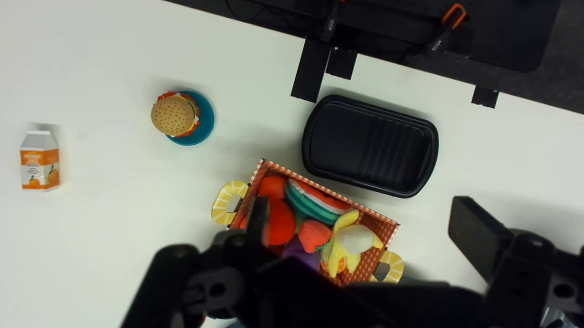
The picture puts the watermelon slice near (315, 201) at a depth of 56.1 centimetres.
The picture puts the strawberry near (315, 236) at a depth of 54.6 centimetres.
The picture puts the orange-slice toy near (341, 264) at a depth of 60.0 centimetres.
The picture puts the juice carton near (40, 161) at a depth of 57.2 centimetres.
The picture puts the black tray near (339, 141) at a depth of 64.4 centimetres.
